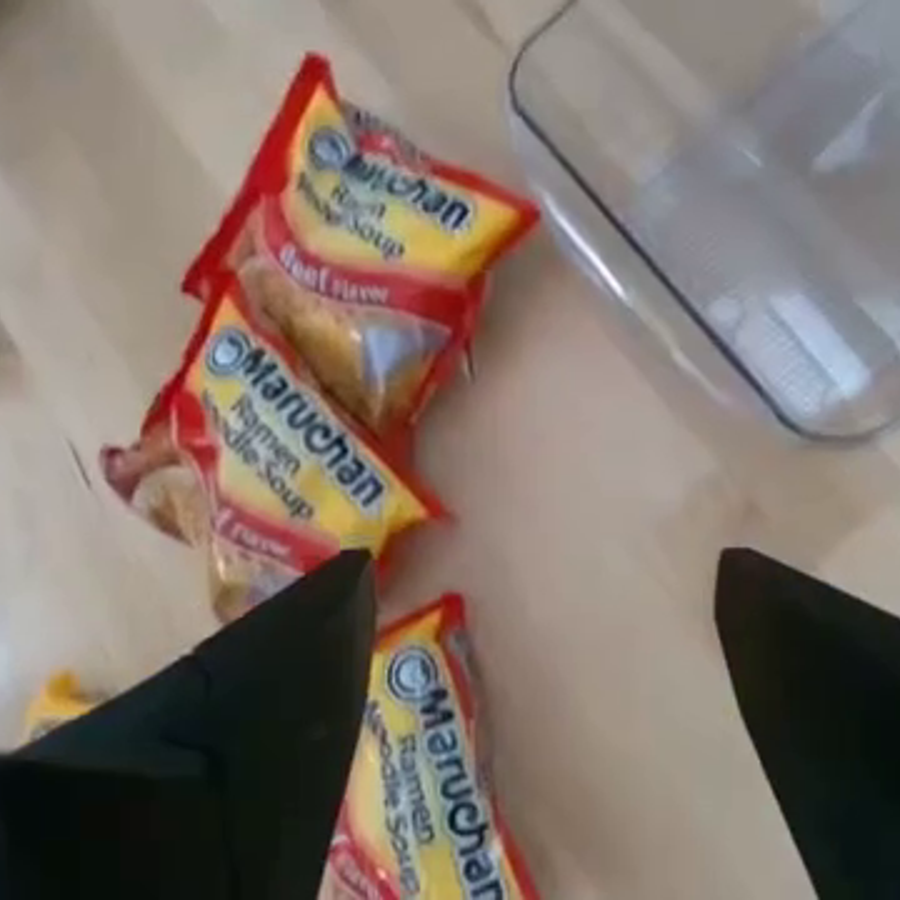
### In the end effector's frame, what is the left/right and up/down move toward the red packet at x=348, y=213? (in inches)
left 2 inches / up 1 inch

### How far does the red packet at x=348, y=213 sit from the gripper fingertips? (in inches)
10 inches

